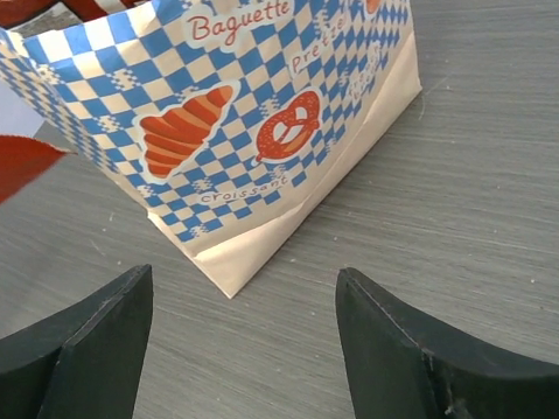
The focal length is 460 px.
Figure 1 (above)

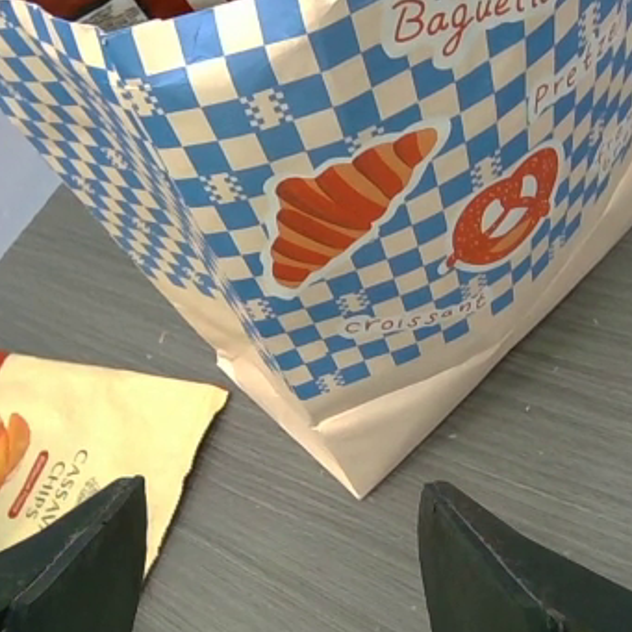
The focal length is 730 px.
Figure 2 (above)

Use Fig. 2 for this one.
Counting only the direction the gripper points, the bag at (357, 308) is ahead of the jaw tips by 0.133 m.
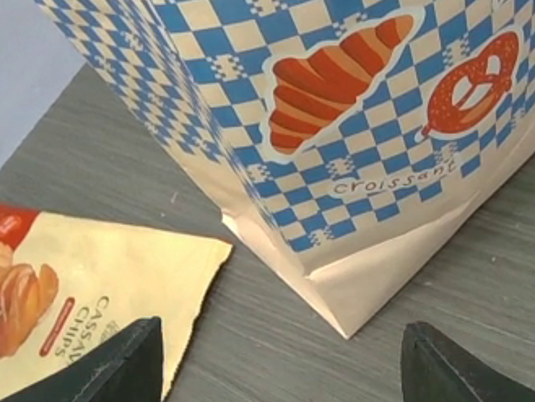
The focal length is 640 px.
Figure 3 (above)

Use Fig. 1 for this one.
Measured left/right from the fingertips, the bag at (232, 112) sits 0.007 m to the left.
